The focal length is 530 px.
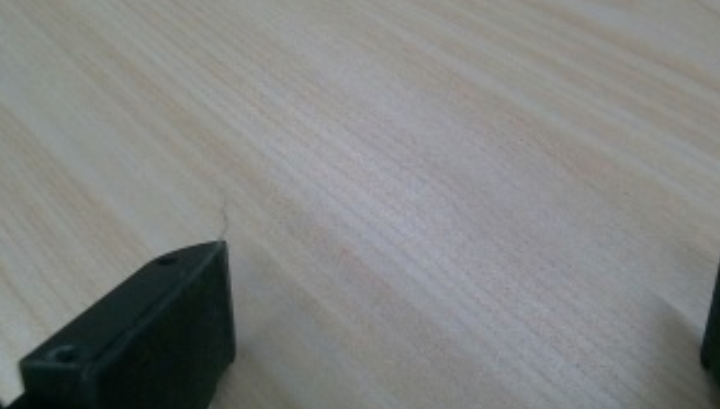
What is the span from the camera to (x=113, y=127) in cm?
13.2

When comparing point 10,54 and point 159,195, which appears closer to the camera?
point 159,195

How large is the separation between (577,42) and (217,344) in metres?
0.113

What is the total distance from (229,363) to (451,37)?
0.096 meters

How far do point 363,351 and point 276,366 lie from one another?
0.054 ft

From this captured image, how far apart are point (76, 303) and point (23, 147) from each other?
4.5cm

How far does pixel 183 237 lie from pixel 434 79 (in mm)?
69

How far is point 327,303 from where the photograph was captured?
105 mm

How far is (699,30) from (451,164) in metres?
0.080

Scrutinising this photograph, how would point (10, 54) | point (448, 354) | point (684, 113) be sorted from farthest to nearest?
point (10, 54) > point (684, 113) > point (448, 354)

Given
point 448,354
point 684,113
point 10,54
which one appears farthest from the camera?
point 10,54

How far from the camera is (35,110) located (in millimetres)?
137

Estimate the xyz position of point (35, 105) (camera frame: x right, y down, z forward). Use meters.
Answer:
(-0.078, -0.024, 0.138)

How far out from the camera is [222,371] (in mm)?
94

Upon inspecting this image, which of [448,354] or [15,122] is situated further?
[15,122]

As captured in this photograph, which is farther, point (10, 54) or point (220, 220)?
point (10, 54)

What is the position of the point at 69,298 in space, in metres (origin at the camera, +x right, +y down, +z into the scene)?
(-0.057, 0.019, 0.111)

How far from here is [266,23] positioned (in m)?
0.147

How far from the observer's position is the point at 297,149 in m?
0.125

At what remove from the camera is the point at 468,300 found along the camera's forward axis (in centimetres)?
10.2

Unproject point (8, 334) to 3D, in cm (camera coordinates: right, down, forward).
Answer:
(-6.7, 2.5, 10.8)

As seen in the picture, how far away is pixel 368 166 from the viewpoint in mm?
120

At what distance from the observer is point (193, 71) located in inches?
5.49
